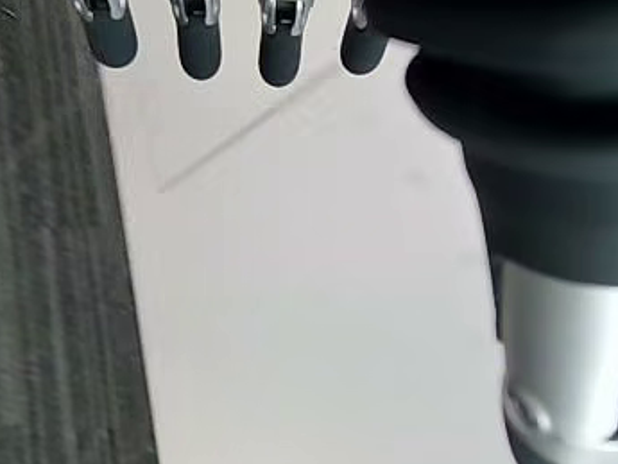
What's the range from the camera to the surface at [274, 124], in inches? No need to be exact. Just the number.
19
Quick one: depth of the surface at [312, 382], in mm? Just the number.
464
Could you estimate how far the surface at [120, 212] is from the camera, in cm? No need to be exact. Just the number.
70
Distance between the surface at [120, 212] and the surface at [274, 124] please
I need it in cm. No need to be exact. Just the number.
31
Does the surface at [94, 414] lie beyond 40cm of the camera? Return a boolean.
True
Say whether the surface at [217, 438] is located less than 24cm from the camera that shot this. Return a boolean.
False
